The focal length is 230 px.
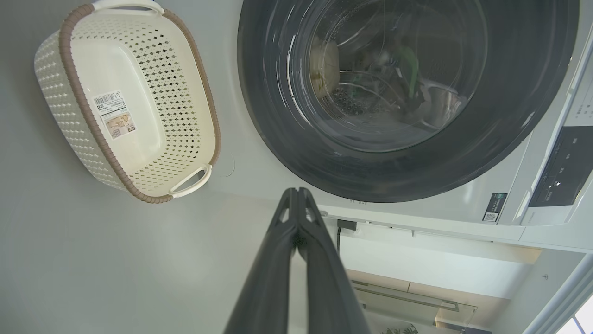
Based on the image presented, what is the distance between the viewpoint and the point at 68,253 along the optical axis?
375 mm

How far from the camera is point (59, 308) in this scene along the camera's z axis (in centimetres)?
35.5

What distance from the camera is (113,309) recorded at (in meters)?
0.45

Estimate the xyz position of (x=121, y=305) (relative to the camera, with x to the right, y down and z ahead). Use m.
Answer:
(-0.368, 0.306, 0.462)

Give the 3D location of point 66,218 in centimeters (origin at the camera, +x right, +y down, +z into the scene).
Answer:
(-39.2, 9.8, 37.1)

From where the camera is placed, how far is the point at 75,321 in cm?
37.7

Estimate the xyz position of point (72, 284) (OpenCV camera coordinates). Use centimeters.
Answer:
(-39.3, 21.7, 37.8)

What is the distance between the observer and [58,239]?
1.184ft

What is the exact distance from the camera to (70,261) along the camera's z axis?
1.234ft

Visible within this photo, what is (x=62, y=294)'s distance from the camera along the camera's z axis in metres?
0.36

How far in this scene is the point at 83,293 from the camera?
0.39 metres

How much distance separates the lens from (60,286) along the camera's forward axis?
36.0 centimetres
